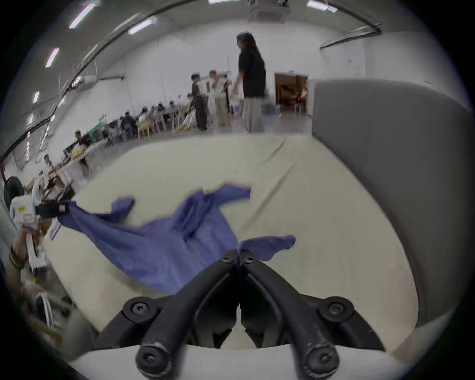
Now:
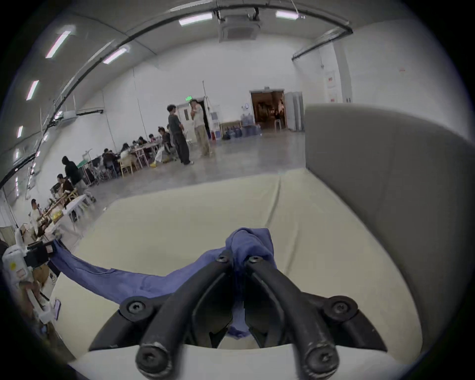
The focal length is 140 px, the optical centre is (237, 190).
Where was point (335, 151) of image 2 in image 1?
[333, 115]
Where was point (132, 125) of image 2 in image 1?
[153, 93]
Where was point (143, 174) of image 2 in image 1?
[159, 137]
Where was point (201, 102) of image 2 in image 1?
[224, 76]
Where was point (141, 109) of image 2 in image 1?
[163, 77]
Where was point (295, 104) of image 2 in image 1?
[315, 89]
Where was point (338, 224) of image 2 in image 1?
[329, 168]
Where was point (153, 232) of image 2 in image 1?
[171, 160]
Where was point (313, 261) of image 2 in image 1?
[302, 182]
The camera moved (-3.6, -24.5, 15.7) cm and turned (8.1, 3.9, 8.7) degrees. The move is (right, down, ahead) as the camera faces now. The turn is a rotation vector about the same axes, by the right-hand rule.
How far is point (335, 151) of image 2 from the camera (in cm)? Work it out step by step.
Same point in image 1: (333, 115)
Lens distortion: too large to triangulate
Depth by eye ~ 61.9 cm
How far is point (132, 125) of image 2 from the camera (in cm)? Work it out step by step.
Same point in image 1: (153, 93)
Lens distortion: too large to triangulate
Depth by eye ~ 553.9 cm
